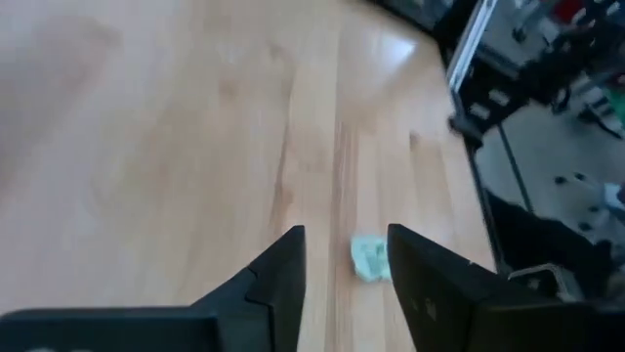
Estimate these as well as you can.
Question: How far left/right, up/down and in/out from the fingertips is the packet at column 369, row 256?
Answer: 3.0 cm right, 8.1 cm down, 10.8 cm forward

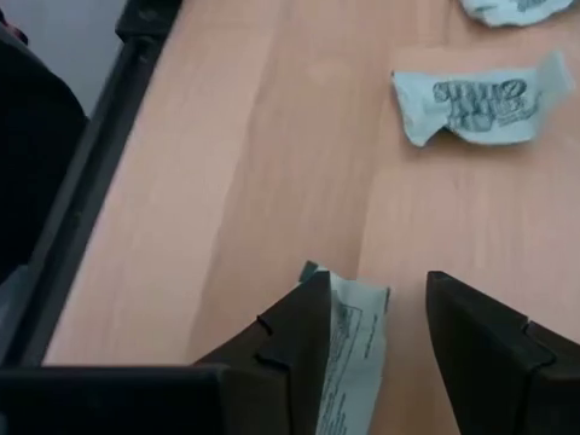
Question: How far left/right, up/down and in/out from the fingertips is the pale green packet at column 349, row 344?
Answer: 0.7 cm left, 1.5 cm down, 0.7 cm back

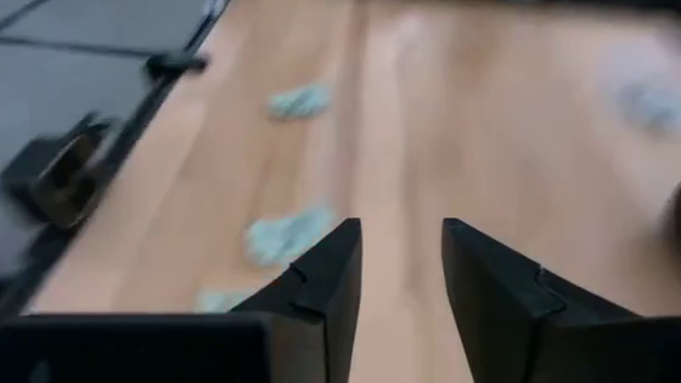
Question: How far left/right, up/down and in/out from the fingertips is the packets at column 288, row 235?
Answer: 6.0 cm left, 8.4 cm down, 14.1 cm forward

